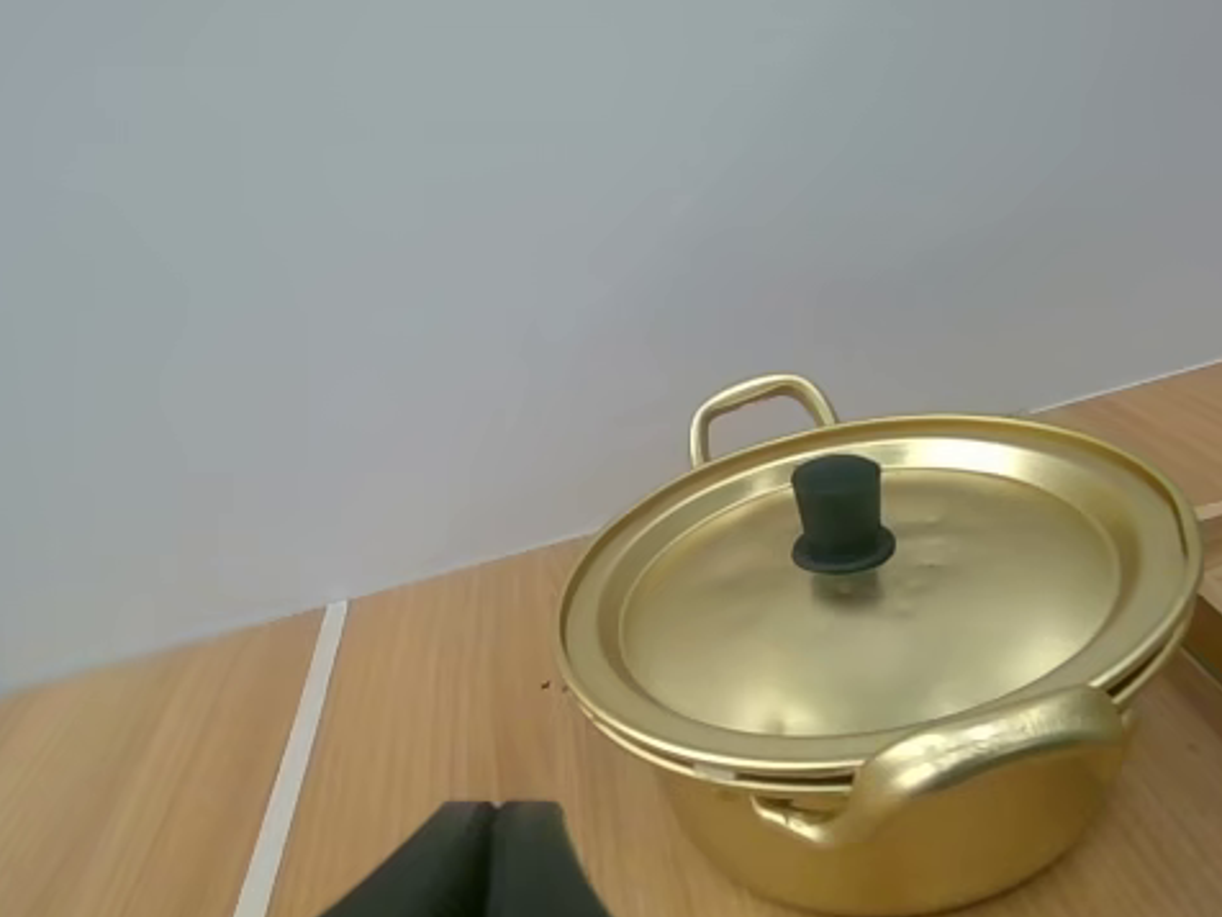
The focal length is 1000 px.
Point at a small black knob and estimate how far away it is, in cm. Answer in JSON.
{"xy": [843, 517], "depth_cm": 25.8}
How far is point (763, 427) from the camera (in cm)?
47.2
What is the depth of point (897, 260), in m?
0.43
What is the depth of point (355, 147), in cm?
39.0
